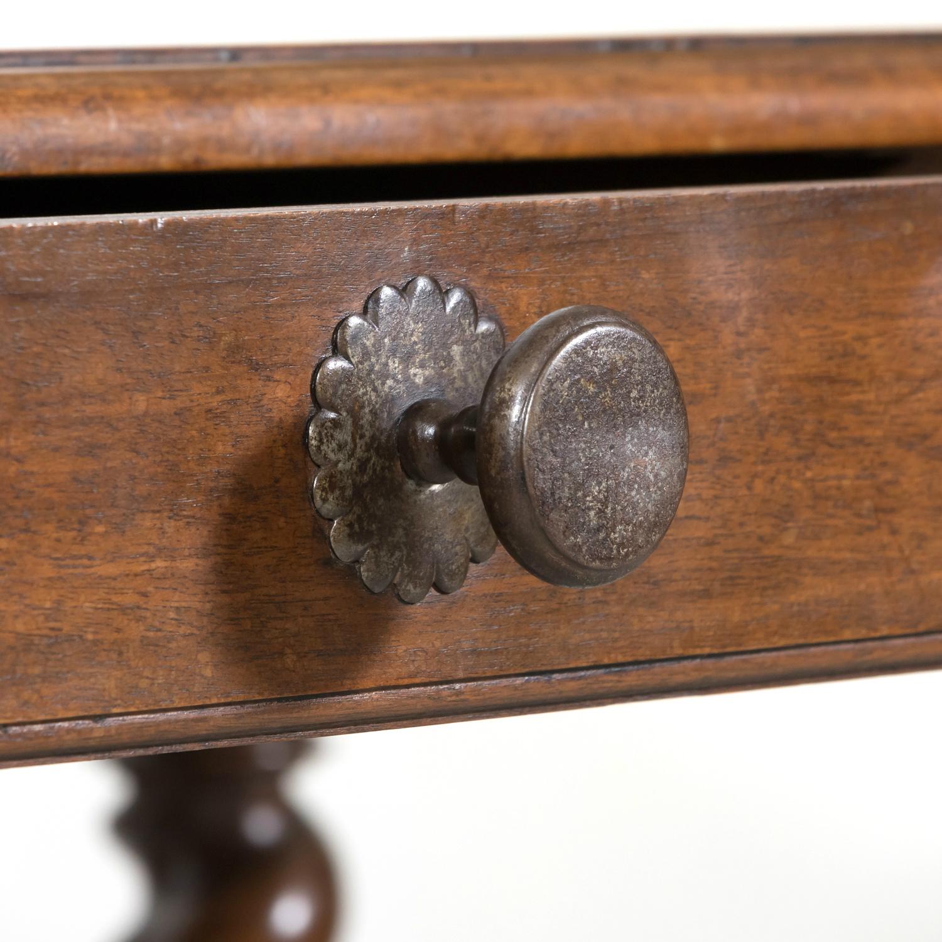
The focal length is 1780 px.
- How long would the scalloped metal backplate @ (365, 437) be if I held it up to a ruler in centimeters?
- It measures roughly 4.8 centimetres.
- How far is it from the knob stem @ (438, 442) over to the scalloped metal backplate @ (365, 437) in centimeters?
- Roughly 1.2 centimetres in a straight line.
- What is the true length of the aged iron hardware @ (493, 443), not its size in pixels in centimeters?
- That's around 5.5 centimetres.
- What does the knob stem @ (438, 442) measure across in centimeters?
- It measures about 1.3 centimetres.
